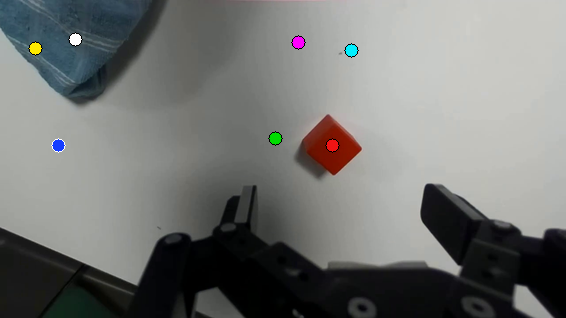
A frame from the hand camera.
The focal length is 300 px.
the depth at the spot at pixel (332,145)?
Approx. 36.6cm
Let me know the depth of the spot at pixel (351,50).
Approx. 37.2cm
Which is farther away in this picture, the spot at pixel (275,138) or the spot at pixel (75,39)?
The spot at pixel (275,138)
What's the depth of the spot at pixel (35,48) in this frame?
Approx. 32.8cm
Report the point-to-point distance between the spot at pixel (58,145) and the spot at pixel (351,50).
Approx. 40.7cm
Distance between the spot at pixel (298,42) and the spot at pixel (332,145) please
Approx. 13.2cm
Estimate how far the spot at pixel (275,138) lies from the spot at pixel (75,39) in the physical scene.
Approx. 24.7cm
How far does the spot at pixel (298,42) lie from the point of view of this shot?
Approx. 36.8cm
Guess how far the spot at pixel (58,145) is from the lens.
Approx. 41.0cm
